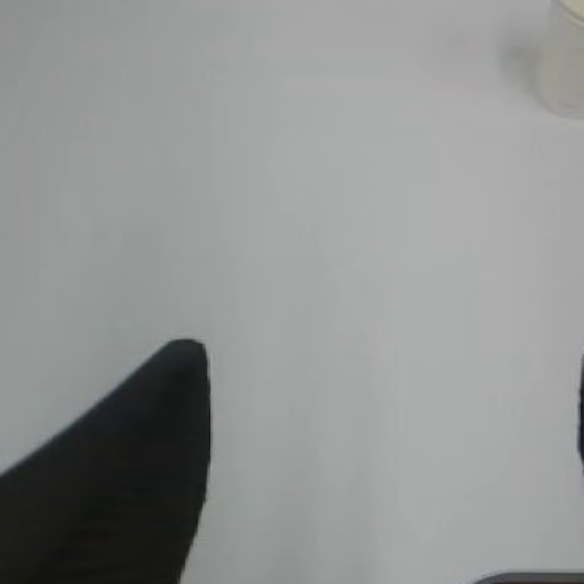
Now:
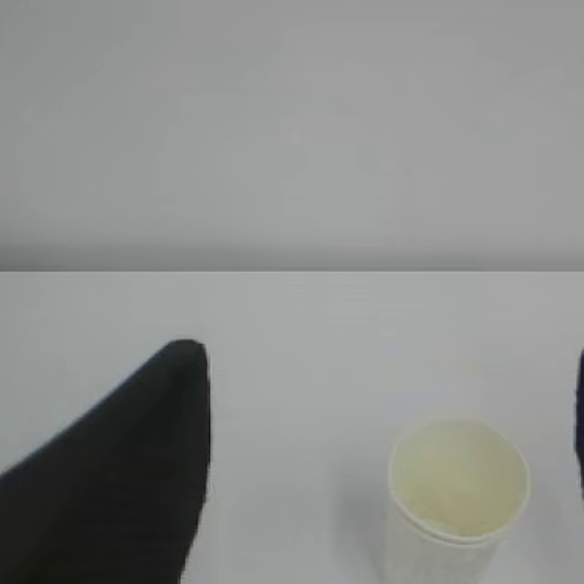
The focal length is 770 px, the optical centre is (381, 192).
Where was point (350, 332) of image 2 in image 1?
out of view
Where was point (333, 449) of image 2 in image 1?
[500, 14]
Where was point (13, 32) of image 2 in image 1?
out of view
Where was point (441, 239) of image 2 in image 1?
out of view
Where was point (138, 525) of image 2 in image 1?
on the gripper
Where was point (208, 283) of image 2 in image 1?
out of view
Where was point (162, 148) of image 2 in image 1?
out of view
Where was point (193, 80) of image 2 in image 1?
out of view
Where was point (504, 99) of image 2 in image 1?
out of view
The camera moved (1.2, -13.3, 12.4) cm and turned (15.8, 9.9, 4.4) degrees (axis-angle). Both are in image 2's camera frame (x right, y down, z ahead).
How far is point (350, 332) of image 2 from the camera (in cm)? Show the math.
In image 1: out of view, so can't triangulate
Estimated depth: about 57.8 cm
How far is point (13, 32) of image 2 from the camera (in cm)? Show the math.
In image 1: out of view, so can't triangulate
Estimated depth: about 50.0 cm
